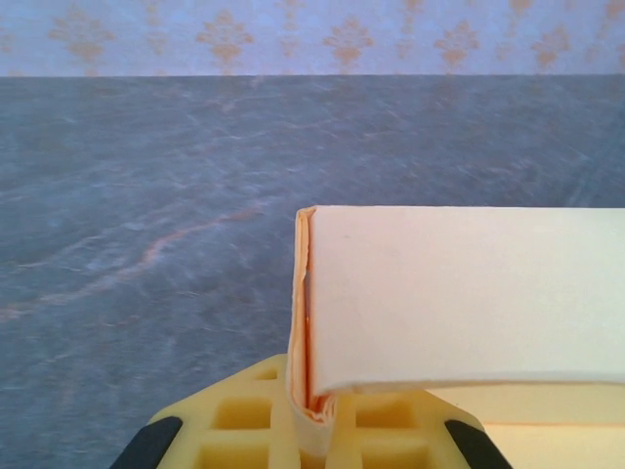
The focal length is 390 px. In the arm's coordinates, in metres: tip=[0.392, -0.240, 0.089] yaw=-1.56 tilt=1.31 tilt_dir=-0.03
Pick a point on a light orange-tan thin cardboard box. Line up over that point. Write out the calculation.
Light orange-tan thin cardboard box: pixel (489, 308)
Going straight down, the gripper lands at: (312, 377)
Offset right in the image: about 0.022 m
Offset up in the image: about -0.012 m (as if seen from straight overhead; perspective puts the point's pixel above the landing spot)
Image right, in the arm's axes = (cos(yaw), sin(yaw)) = (cos(-1.56), sin(-1.56)) = (0.011, -1.000)
Image up, in the arm's axes = (-sin(yaw), cos(yaw)) = (1.000, 0.011)
Move = offset right * image right + offset up * image up = 0.022 * (0.011, -1.000) + (-0.012) * (1.000, 0.011) = (-0.012, -0.022) m
Target = tip + move = (0.392, -0.240) + (-0.012, -0.022) = (0.380, -0.262) m
Distance to move = sqrt((-0.012)^2 + (-0.022)^2) = 0.025 m
Lined up to begin with (within 0.02 m)? 0.025 >= 0.02, so no
